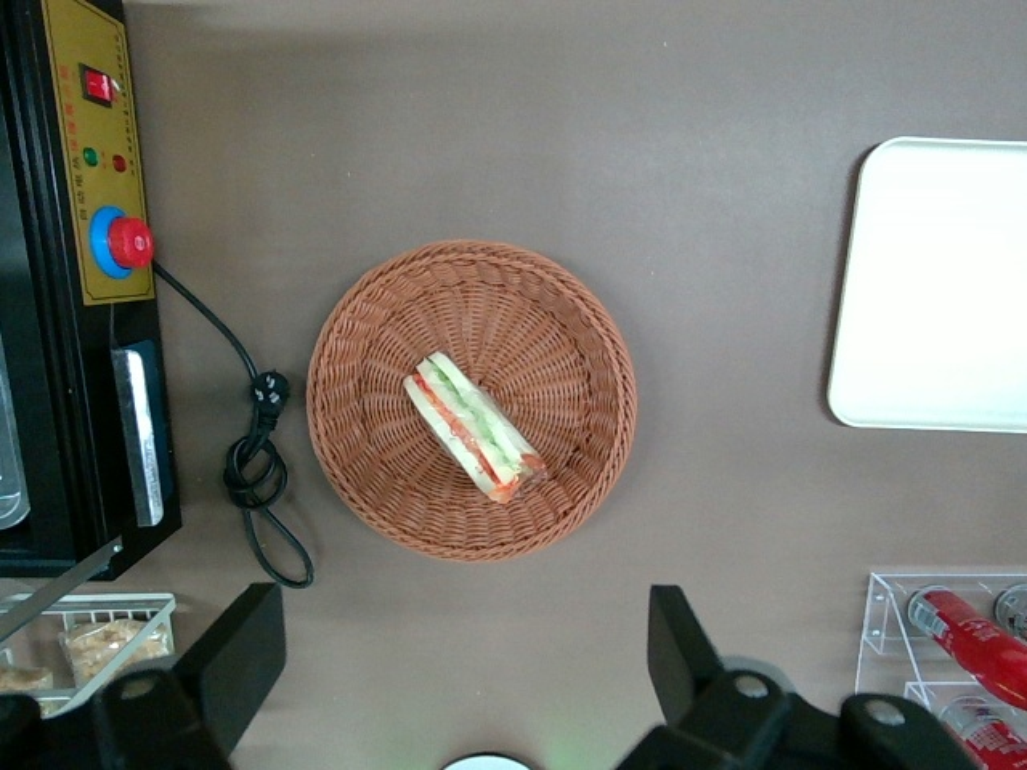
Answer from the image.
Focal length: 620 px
(1) From this photo, how wide is the basket located at (361, 320)? In millimeters, please. A rough figure will do.
Solution: 291
(2) Determine whether the sandwich located at (475, 425) is narrower than 100 mm. Return a boolean.
Solution: True
(3) how far away is the basket located at (361, 320) from the camera in this shot
In millimeters, please. A rough figure will do.
Solution: 554
(4) Guess how far the sandwich located at (475, 425) is from the lens. In millimeters, please. A rough figure will do.
Solution: 519
(5) The basket located at (361, 320) from the sandwich located at (475, 425), distance? In millimeters, please. A rough figure will do.
Solution: 144
